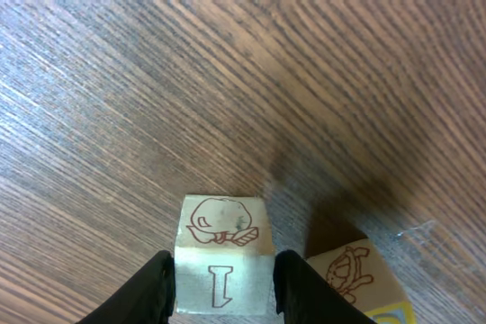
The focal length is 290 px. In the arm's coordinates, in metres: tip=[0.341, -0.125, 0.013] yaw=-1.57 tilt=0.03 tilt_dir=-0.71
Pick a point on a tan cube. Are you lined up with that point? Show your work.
Tan cube: at (350, 274)
Going straight down, the gripper lands at: (227, 266)
Error right in the picture ≈ 0.047 m
Error up in the picture ≈ -0.013 m
Picture right, in the arm's axes = (cos(yaw), sin(yaw)) = (cos(-1.57), sin(-1.57)) = (0.001, -1.000)
Picture up, in the arm's axes = (-sin(yaw), cos(yaw)) = (1.000, 0.001)
Move = error right · picture right + error up · picture up = 0.047 · (0.001, -1.000) + (-0.013) · (1.000, 0.001) = (-0.013, -0.047) m
Goal = tip + move = (0.341, -0.125) + (-0.013, -0.047) = (0.328, -0.172) m
Distance to move = √((-0.013)² + (-0.047)²) = 0.049 m
Lined up (within 0.02 m)? 0.049 ≥ 0.02, so no
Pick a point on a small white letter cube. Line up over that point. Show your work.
Small white letter cube: at (221, 242)
Going straight down, the gripper lands at: (227, 266)
Error right in the picture ≈ -0.002 m
Error up in the picture ≈ 0.011 m
Picture right, in the arm's axes = (cos(yaw), sin(yaw)) = (cos(-1.57), sin(-1.57)) = (0.001, -1.000)
Picture up, in the arm's axes = (-sin(yaw), cos(yaw)) = (1.000, 0.001)
Move = error right · picture right + error up · picture up = -0.002 · (0.001, -1.000) + 0.011 · (1.000, 0.001) = (0.011, 0.002) m
Goal = tip + move = (0.341, -0.125) + (0.011, 0.002) = (0.352, -0.123) m
Distance to move = √(0.011² + 0.002²) = 0.011 m
Lined up before moving (within 0.02 m)? 0.011 < 0.02, so yes
